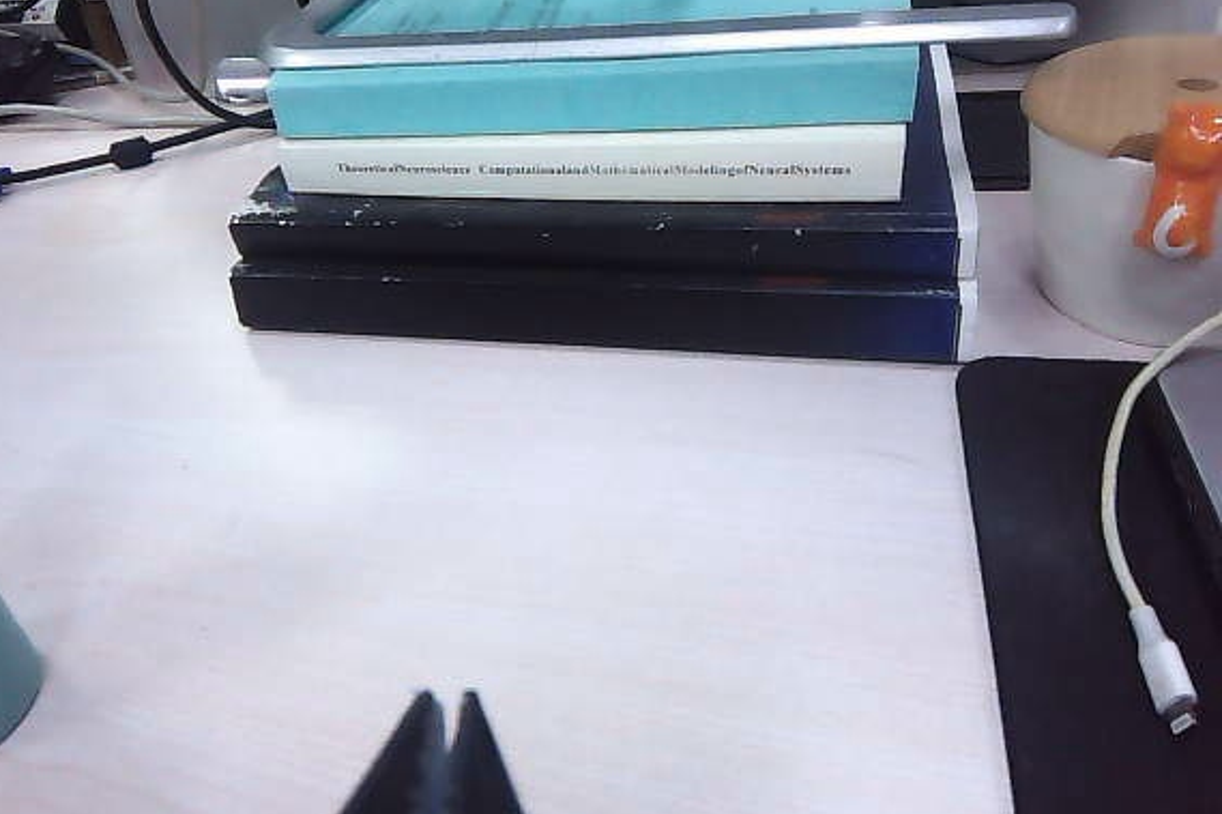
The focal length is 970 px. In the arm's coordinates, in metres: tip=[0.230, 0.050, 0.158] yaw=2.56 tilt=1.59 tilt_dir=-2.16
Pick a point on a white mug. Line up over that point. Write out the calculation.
White mug: at (1126, 215)
Where the gripper would land: below the image
Gap right in the image ≈ 0.184 m
Gap up in the image ≈ 0.231 m
Image right, in the arm's axes = (cos(yaw), sin(yaw)) = (cos(2.56), sin(2.56)) = (-0.836, 0.549)
Image up, in the arm's axes = (-sin(yaw), cos(yaw)) = (-0.549, -0.836)
Move = gap right × image right + gap up × image up = 0.184 × (-0.836, 0.549) + 0.231 × (-0.549, -0.836) = (-0.281, -0.092) m
New position = tip + move = (0.230, 0.050) + (-0.281, -0.092) = (-0.051, -0.042) m
Length of the move = √((-0.281)² + (-0.092)²) = 0.296 m
Lined up to begin with (within 0.02 m)? 0.296 ≥ 0.02, so no
